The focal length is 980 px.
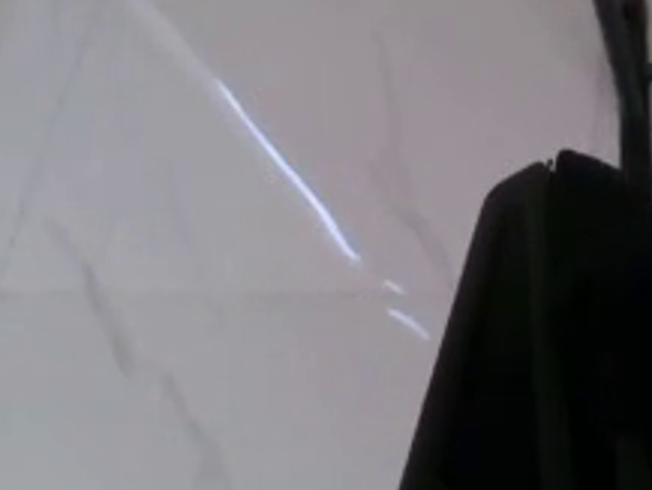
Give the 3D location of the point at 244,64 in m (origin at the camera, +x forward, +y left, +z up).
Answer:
(1.389, 0.108, 0.251)

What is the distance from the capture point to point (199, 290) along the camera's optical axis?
1.251m

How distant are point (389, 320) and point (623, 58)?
0.396 m

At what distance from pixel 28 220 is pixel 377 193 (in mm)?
504

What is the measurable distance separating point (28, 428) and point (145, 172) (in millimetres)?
359

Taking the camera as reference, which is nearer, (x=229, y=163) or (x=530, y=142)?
(x=530, y=142)

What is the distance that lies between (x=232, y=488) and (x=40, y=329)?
0.374m

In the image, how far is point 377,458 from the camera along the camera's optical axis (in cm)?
105.6

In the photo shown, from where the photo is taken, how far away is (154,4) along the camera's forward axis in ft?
4.929

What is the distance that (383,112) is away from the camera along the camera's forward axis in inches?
49.95

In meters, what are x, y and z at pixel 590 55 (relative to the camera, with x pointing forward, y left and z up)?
(1.190, -0.332, 0.237)

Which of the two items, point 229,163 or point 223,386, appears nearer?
point 223,386

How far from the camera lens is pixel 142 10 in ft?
4.941

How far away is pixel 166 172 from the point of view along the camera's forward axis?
53.24 inches

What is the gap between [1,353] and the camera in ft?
4.331

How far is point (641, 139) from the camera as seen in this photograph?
1.080 m

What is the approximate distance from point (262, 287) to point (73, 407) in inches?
10.59

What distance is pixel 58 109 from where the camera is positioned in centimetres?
148.2

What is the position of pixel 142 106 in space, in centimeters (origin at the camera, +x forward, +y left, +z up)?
(142.4, 25.2, 19.5)

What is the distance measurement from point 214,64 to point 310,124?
0.199m

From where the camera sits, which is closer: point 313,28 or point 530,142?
point 530,142
